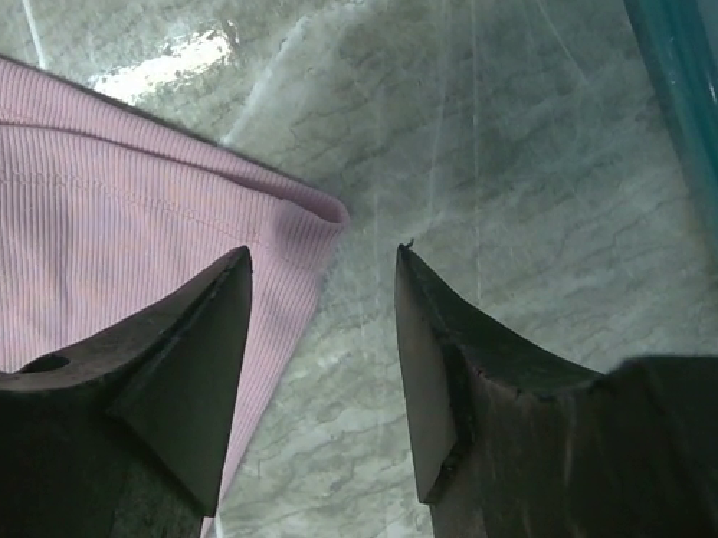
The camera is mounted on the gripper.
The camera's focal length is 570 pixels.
Operator: By how much, and which way, is the ribbed cloth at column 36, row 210 off to the side of the gripper? [millimetres] No need to be exact. Answer in JSON. Positive means right.
Robot: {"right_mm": -91}
Operator: How far ahead, along the approach direction, is the ribbed cloth from the gripper fingers? [millimetres] No need to be exact. Answer in JSON.
Robot: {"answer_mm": 27}
